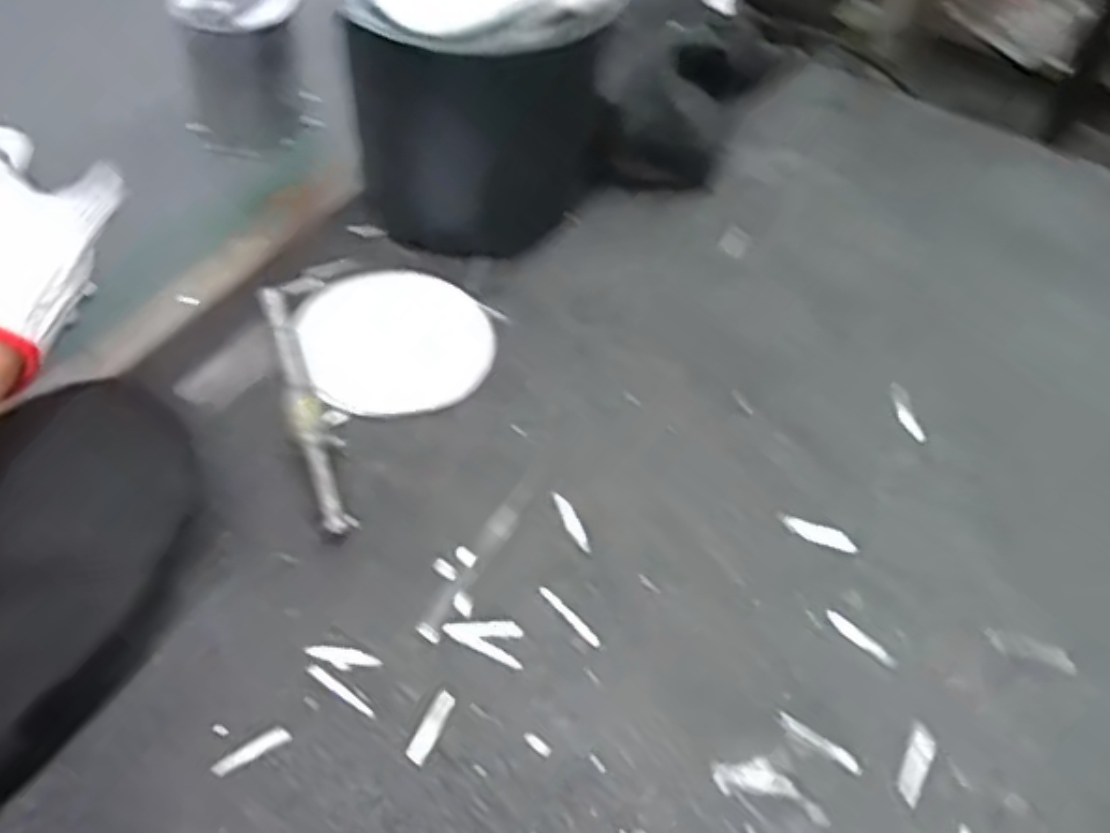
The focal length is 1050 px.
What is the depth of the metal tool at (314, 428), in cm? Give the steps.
Edge pixels: (268, 287), (346, 535)
True size across the view ~ 15.7 cm
Size in pixels = sqrt((346 - 268)**2 + (535 - 287)**2) = 260 px
Distance from the camera = focal length * true size / size in pixels = 1050 * 15.7 / 260 = 63.4 cm
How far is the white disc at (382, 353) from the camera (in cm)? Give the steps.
Edge pixels: (298, 344), (497, 344)
True size across the view ~ 12.8 cm
Size in pixels = 497 - 298 = 199 px
Distance from the camera = focal length * true size / size in pixels = 1050 * 12.8 / 199 = 67.5 cm
